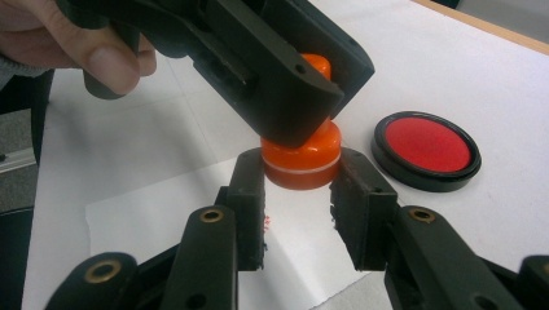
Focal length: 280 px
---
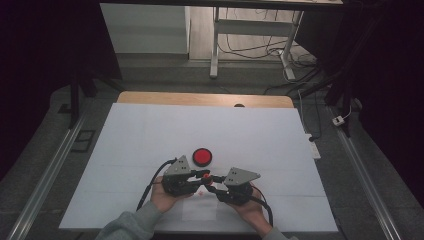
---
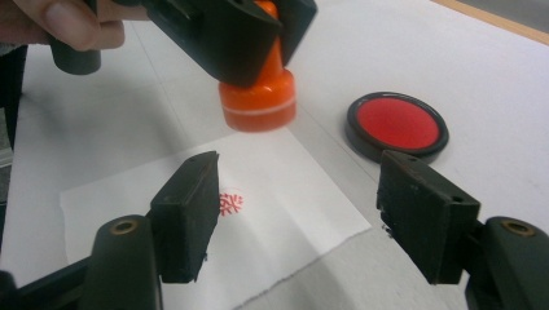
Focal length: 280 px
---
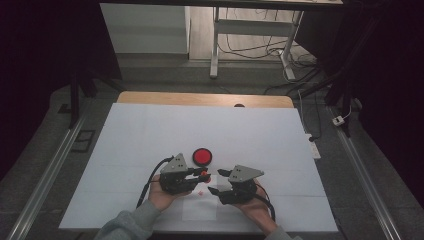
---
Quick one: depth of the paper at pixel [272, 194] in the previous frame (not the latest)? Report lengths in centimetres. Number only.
16.8
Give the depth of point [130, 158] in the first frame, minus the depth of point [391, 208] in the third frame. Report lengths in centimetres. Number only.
10.0
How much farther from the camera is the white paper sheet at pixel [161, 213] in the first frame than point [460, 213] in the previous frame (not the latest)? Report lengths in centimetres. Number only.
9.7
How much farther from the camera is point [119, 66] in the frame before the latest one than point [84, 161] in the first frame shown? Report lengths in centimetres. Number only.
7.1
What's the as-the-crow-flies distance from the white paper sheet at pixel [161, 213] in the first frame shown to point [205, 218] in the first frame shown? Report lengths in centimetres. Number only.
10.9
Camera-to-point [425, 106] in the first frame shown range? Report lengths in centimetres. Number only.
24.2
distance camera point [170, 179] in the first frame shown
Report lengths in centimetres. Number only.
18.0
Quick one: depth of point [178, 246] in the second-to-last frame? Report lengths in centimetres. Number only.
6.8
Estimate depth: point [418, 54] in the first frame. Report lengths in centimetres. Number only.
31.0
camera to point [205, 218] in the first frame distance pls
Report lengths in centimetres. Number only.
6.7
